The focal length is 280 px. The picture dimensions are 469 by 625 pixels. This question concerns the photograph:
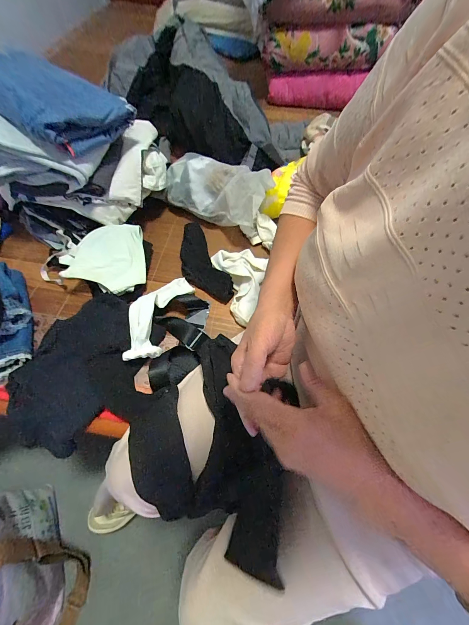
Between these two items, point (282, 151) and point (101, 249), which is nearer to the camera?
point (101, 249)

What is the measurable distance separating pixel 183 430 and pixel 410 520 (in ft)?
0.921

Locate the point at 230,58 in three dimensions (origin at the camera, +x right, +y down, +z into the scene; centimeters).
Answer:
(-1.6, -112.5, 122.1)

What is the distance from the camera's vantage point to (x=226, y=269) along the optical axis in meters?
0.595

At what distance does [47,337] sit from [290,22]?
113.3cm

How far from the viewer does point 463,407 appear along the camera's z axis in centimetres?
17.9

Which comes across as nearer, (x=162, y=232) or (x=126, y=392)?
(x=126, y=392)

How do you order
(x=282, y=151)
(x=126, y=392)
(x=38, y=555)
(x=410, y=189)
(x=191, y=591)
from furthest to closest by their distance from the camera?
(x=282, y=151)
(x=38, y=555)
(x=126, y=392)
(x=191, y=591)
(x=410, y=189)

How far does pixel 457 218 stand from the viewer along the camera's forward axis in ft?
0.570

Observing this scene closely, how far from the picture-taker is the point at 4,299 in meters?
0.505

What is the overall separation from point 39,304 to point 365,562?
0.686 m

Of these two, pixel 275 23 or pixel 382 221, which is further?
pixel 275 23

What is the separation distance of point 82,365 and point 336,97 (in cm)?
120.0

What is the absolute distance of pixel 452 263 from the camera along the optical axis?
0.584 ft

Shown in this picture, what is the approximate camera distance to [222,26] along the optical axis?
1134 millimetres

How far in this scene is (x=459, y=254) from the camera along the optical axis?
0.571 feet

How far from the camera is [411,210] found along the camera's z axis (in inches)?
7.56

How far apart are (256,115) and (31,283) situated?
69.4cm

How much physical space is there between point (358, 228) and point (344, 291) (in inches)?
2.15

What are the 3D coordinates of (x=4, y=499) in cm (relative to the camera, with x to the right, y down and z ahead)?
(-50.3, 40.8, 60.1)

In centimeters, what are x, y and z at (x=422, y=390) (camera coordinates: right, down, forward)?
(13.5, 5.6, 19.7)

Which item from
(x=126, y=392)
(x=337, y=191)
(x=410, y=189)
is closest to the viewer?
(x=410, y=189)

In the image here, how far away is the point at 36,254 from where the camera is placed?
65.1 cm
